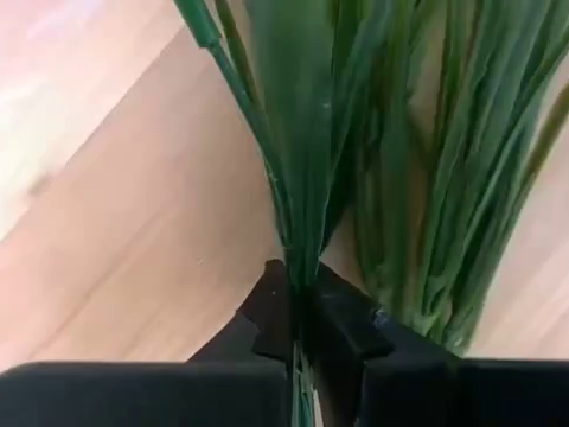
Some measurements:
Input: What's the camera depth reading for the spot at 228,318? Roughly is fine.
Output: The distance between the lens and the spot at 228,318 is 0.11 m.
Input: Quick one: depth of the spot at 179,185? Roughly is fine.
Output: From where the picture was taken, the spot at 179,185 is about 0.10 m away.
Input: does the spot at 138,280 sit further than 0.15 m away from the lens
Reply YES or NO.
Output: NO
